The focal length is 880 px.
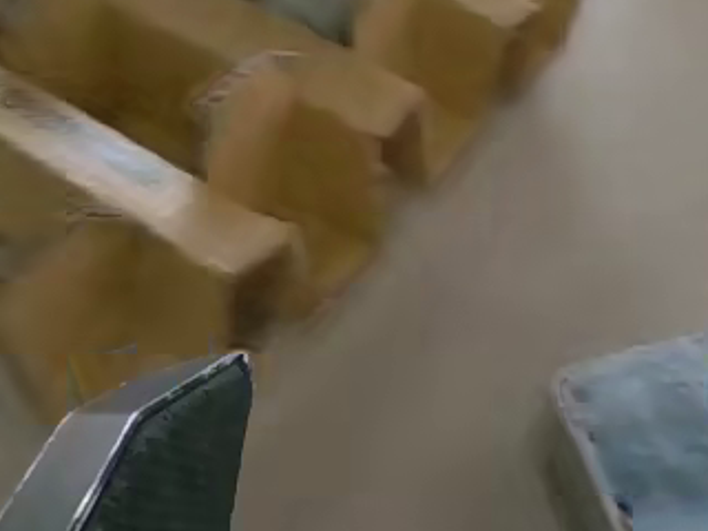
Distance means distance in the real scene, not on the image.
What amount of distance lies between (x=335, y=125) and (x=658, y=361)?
0.253 ft

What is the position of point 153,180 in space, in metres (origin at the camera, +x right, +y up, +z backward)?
(-0.035, 0.015, -0.164)

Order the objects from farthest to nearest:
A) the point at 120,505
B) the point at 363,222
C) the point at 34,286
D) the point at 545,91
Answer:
1. the point at 545,91
2. the point at 363,222
3. the point at 34,286
4. the point at 120,505

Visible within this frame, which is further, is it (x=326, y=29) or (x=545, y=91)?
(x=545, y=91)

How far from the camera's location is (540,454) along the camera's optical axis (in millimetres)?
166

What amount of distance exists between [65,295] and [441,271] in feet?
0.264

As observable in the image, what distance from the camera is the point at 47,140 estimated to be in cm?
16.8

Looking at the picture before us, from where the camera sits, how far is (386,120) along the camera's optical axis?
17.7 cm

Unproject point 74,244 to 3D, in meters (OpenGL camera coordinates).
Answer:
(-0.044, 0.003, -0.149)

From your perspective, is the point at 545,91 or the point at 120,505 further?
the point at 545,91

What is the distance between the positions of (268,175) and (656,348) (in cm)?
8.3

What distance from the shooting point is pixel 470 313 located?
189mm

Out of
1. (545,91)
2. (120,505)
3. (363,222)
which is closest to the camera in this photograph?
(120,505)

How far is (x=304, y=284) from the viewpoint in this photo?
0.175m

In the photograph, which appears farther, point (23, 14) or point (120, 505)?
point (23, 14)

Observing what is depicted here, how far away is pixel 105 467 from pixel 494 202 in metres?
0.155

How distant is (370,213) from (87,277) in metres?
0.058

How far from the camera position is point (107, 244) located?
154 millimetres

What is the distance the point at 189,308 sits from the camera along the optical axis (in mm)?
160

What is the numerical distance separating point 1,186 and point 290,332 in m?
0.062

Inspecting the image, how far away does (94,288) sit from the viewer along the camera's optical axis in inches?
6.18

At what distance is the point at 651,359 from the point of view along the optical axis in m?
0.156

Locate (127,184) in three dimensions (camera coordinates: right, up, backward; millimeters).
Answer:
(-39, 14, -162)
